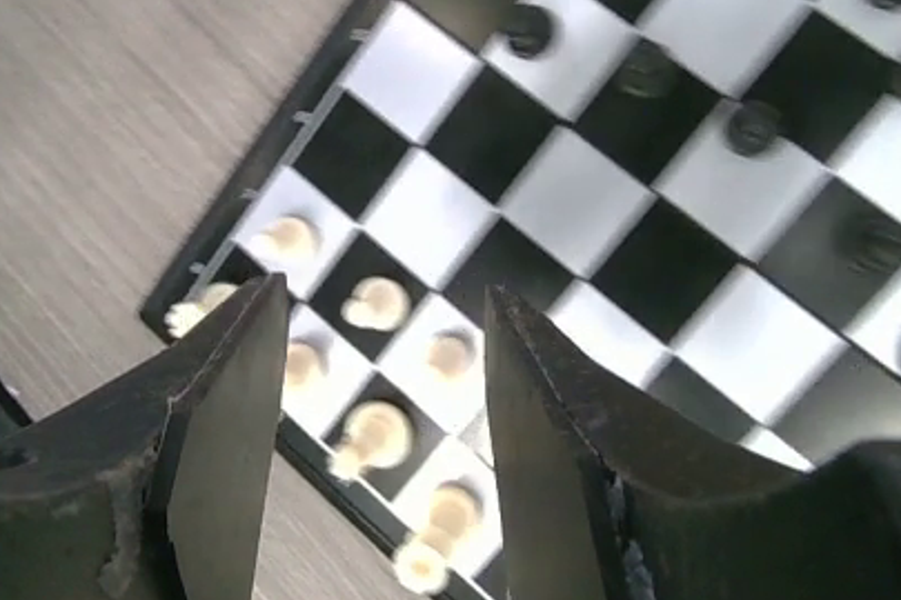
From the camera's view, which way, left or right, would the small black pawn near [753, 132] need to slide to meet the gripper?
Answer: left
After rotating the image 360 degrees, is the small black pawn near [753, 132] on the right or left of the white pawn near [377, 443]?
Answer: right
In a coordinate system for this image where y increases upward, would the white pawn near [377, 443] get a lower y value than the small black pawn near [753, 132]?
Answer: yes
